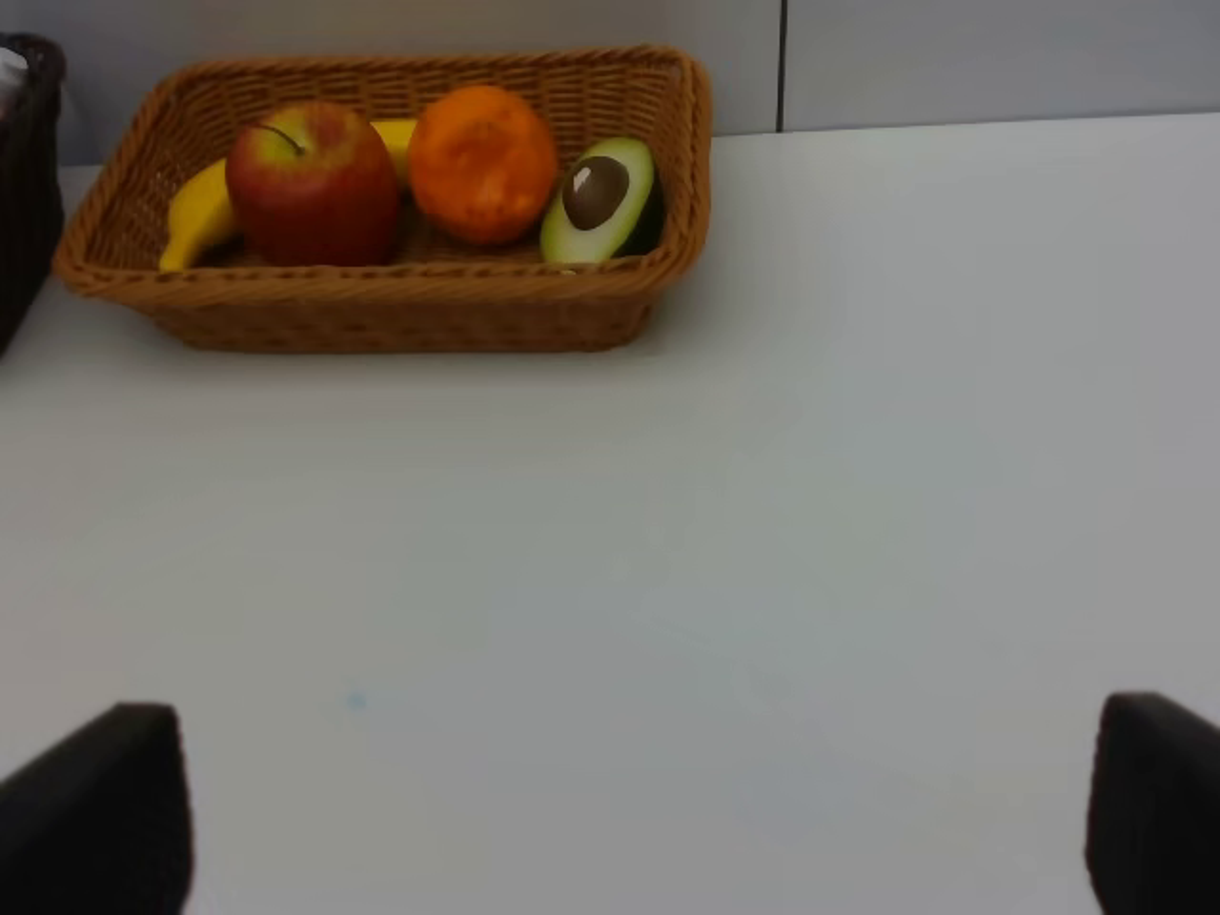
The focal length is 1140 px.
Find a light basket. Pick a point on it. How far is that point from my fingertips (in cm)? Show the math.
Where the fingertips would meet: at (651, 759), depth ≈ 12.0 cm
Light basket: at (384, 307), depth ≈ 51.2 cm
Ahead = object depth − fingertip depth = 51.2 − 12.0 = 39.2 cm
Right of the fingertips ≈ -10.4 cm
Down from the fingertips ≈ -10.1 cm
Straight-line distance = √(ahead² + right² + down²) = √(39.2² + (-10.4)² + (-10.1)²) = 41.8 cm
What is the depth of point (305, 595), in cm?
46.6
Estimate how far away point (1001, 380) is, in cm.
51.7
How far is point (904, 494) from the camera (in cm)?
47.8
